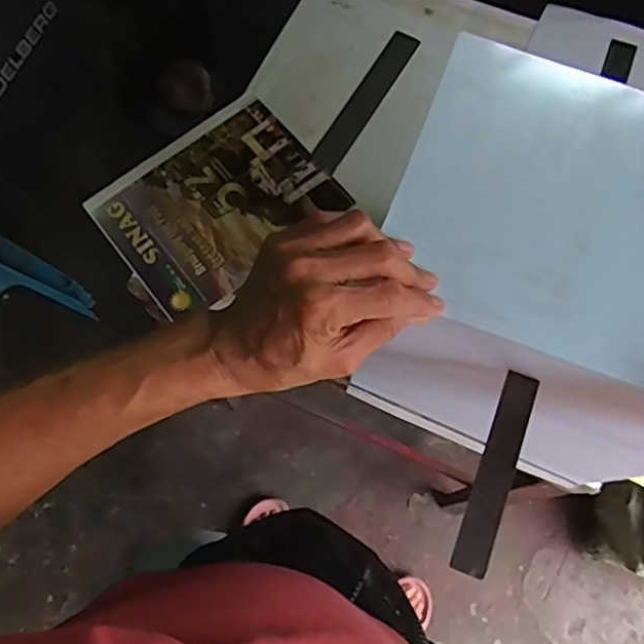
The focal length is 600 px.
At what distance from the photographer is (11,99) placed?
1.61 metres

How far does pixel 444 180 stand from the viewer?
0.40 metres

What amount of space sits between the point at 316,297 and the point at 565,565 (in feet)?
4.35

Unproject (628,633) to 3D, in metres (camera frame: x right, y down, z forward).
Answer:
(0.689, 0.701, 1.343)

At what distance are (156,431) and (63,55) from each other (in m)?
1.07

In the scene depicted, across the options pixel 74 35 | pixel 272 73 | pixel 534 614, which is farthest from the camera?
pixel 74 35

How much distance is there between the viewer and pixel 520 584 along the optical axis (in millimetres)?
1366

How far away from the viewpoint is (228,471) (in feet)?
4.79

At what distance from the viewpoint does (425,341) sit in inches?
27.09

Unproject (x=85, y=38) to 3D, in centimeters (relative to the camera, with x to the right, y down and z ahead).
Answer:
(-66.0, -79.2, 167.5)

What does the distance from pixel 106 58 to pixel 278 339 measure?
1.69 meters

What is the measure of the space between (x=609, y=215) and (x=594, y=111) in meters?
0.08

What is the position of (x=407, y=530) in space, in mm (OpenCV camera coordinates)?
(199, 486, 1393)

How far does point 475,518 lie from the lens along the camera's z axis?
0.38 metres

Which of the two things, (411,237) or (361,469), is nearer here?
(411,237)

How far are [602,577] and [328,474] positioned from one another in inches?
26.16

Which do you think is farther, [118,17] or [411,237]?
[118,17]

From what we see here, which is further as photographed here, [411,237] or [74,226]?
[74,226]

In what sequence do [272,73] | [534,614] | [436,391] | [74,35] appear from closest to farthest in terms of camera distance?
[436,391]
[272,73]
[534,614]
[74,35]

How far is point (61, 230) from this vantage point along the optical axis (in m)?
1.72

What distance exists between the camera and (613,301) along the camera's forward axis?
1.242 ft

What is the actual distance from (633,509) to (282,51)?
108.6cm

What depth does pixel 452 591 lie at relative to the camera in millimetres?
1352
